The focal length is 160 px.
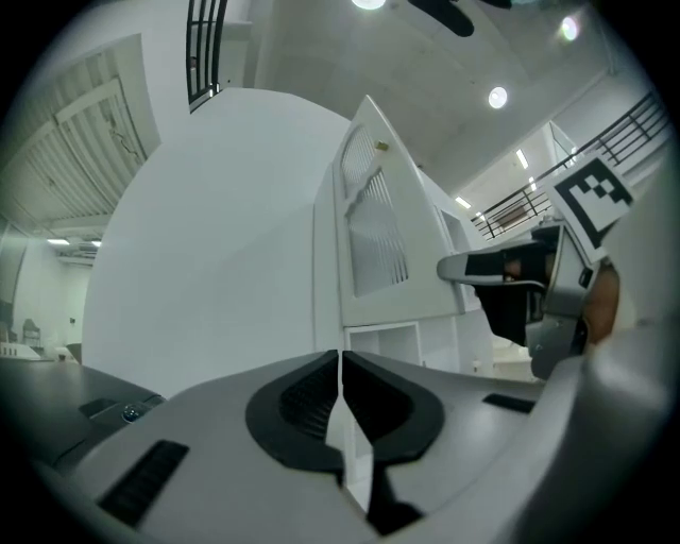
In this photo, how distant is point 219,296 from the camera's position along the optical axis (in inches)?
20.50

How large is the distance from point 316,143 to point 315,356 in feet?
4.650

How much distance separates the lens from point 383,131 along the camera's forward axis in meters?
0.276

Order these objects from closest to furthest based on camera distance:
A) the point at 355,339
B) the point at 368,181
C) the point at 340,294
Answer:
1. the point at 368,181
2. the point at 340,294
3. the point at 355,339

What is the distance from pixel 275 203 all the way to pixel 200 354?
2.408ft

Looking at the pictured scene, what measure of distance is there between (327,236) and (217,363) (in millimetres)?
612

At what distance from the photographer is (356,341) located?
66.0 centimetres

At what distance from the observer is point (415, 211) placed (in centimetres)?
20.8

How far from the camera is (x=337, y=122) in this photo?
1.333m

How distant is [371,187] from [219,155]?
1.006 meters

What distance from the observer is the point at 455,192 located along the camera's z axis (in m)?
5.020

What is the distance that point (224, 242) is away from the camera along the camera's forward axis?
0.588 m

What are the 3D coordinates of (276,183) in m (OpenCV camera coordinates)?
(-0.346, -0.488, 0.783)

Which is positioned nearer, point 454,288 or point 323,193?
point 454,288

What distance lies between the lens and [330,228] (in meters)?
0.538

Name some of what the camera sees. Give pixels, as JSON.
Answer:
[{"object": "louvred door", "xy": [372, 228]}]

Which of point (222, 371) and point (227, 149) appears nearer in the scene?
point (222, 371)

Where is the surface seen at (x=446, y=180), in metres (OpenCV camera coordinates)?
(4.087, -3.523, 4.979)
